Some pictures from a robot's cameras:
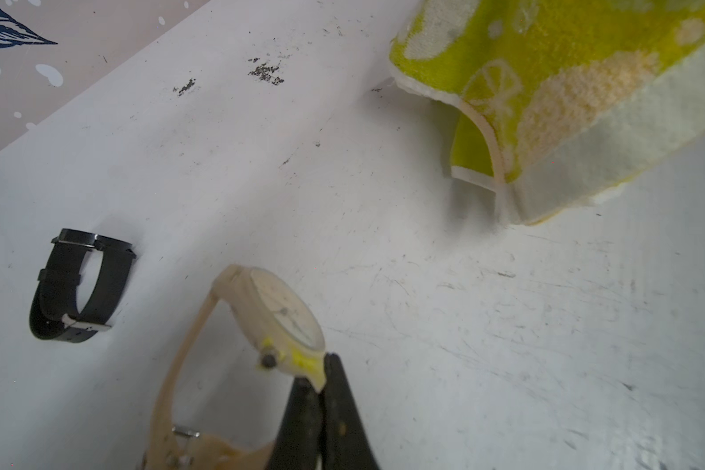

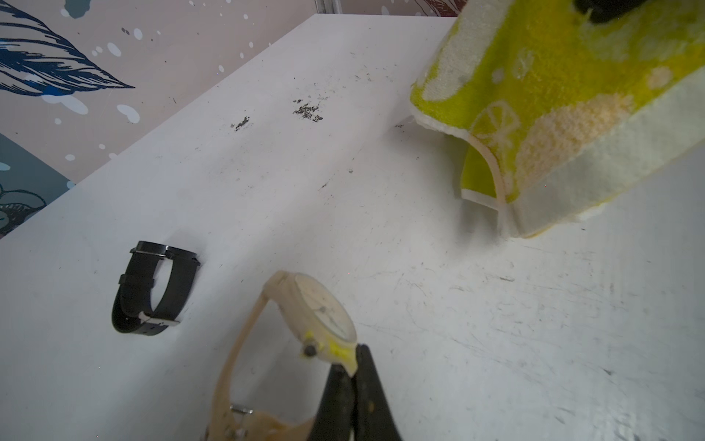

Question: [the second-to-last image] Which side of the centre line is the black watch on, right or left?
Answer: left

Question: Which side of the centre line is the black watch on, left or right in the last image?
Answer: left

